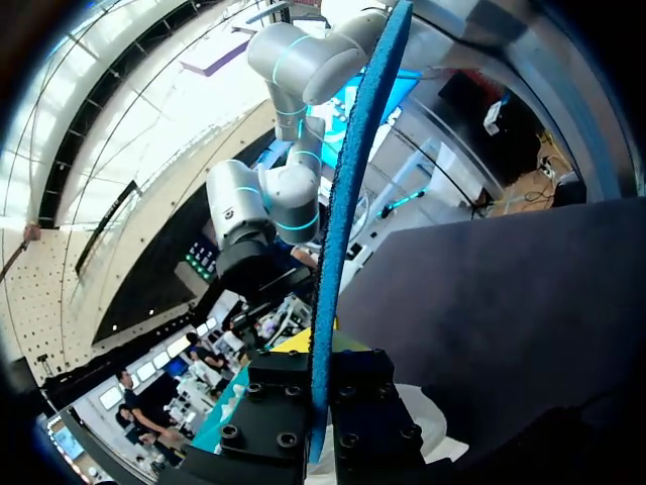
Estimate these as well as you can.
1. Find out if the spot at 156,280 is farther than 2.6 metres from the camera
Yes.
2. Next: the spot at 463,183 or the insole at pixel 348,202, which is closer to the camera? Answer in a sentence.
The nearer one is the insole at pixel 348,202.
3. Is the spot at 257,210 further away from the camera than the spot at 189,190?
No.
